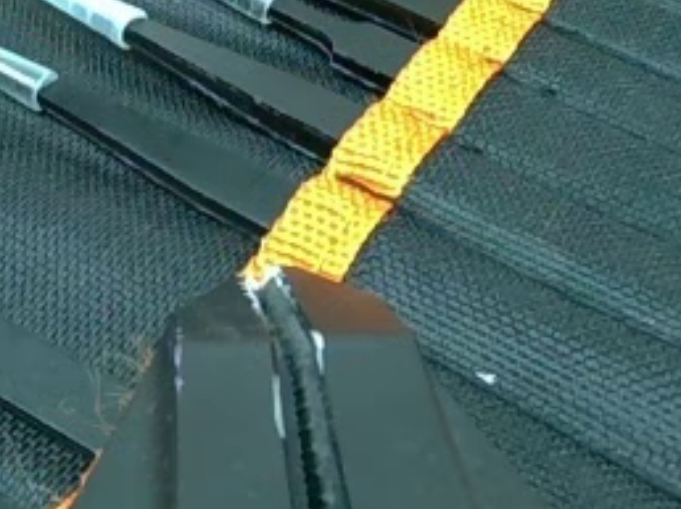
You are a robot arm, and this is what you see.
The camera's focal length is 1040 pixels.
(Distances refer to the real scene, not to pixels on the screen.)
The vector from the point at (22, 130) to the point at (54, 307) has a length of 31 millimetres.
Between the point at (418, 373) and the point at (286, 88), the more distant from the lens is the point at (286, 88).
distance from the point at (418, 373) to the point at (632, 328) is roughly 47 millimetres
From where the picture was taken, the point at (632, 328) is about 117 millimetres away.
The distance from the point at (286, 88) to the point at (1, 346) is 53 millimetres.
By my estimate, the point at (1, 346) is 109 millimetres from the camera.
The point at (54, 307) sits 116 millimetres from the camera.
